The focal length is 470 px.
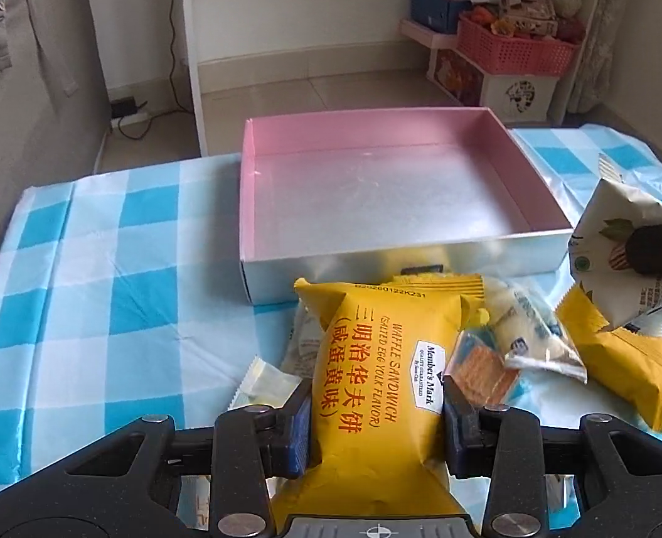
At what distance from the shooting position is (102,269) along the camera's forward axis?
1.181ft

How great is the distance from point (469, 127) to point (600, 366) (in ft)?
0.972

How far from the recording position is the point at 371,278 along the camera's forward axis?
33.4 cm

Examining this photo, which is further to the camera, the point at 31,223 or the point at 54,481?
the point at 31,223

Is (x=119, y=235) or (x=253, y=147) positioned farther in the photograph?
(x=253, y=147)

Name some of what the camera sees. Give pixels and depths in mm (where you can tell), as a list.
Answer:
- clear wrapped snack (529, 338)
- yellow waffle sandwich packet (379, 363): 125 mm
- pink basket (517, 43): 977 mm
- pale packet (263, 381): 281 mm
- shallow box (391, 193): 427 mm

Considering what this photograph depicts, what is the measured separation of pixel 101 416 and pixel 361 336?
0.747 feet

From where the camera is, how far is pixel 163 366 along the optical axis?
302mm

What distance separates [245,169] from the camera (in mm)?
385

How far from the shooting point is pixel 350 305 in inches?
5.51

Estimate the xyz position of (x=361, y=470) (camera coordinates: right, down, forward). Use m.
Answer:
(0.006, 0.047, 0.102)

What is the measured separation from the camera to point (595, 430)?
0.263 feet

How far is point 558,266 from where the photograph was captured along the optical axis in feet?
1.168

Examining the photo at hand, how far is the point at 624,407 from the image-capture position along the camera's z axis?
0.875 feet

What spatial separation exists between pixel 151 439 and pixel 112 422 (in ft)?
0.731

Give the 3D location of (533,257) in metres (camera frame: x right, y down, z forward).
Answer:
(0.157, -0.010, 0.342)

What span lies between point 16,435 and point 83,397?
0.200 ft

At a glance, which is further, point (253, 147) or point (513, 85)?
point (513, 85)
